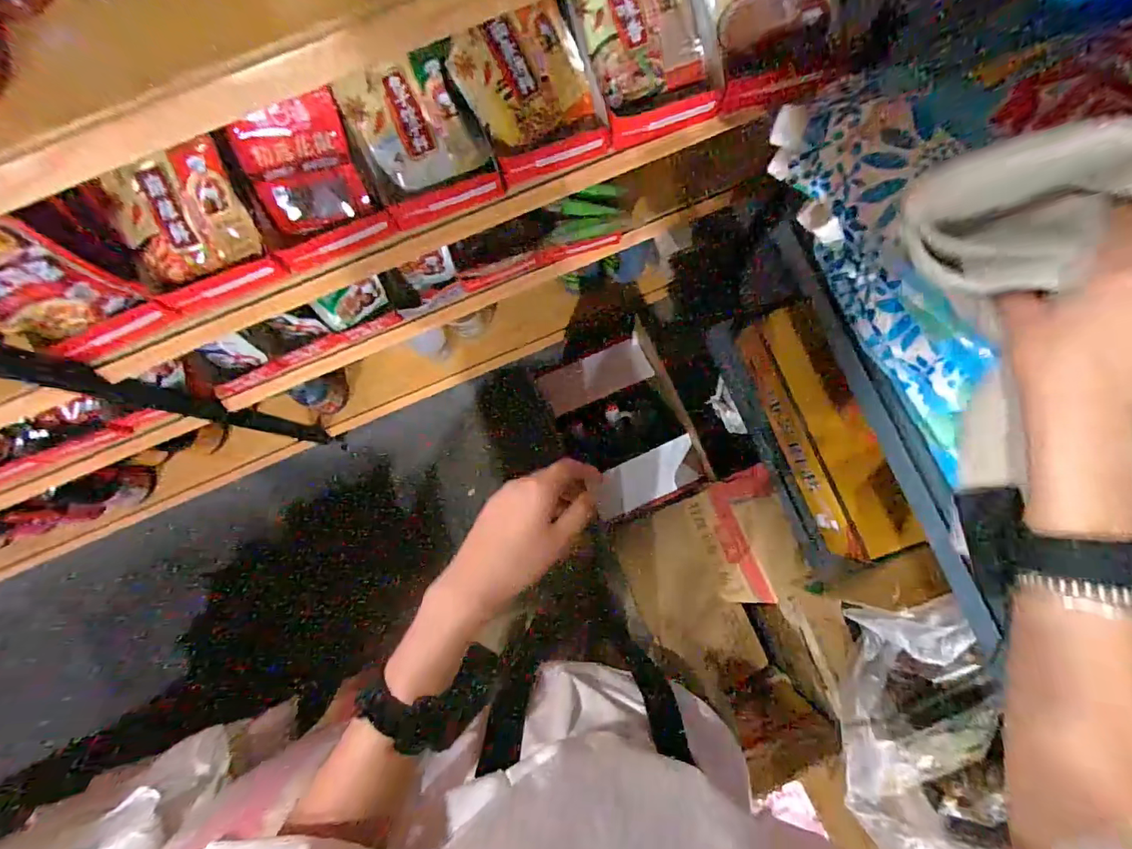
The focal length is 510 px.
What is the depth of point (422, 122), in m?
0.634
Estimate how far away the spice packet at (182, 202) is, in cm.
62.5
